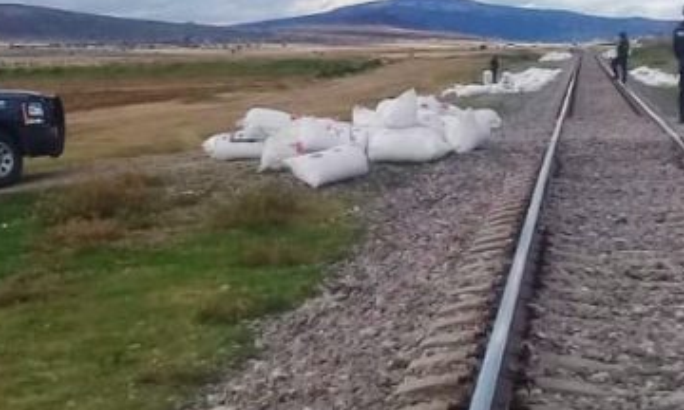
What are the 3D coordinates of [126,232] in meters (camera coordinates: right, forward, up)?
(-2.21, 15.60, -0.28)

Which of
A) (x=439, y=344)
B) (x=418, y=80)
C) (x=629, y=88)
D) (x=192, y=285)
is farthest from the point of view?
(x=418, y=80)

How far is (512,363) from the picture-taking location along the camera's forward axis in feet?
23.9

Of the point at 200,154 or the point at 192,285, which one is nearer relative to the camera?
the point at 192,285

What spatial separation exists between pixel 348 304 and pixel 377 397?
309 cm

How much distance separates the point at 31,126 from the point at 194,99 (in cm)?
2758

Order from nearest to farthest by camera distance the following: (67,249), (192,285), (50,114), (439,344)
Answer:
(439,344)
(192,285)
(67,249)
(50,114)

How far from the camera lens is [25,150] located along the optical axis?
831 inches

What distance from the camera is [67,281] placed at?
1302cm

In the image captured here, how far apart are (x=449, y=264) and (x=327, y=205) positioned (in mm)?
5056

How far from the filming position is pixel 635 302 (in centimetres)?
947

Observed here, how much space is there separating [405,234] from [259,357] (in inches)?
187

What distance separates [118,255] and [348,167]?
178 inches

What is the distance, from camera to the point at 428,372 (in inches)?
296

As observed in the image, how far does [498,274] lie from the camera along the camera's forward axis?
10.2m

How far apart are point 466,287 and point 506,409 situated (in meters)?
3.47

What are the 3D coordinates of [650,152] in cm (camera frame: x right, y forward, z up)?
(408, 2043, 69)

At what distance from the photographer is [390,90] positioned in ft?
162

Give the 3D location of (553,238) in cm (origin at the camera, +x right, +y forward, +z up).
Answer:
(167, 1216, -26)

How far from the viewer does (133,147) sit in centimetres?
2762

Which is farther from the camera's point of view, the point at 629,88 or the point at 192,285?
the point at 629,88

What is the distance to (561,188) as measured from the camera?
1593 cm
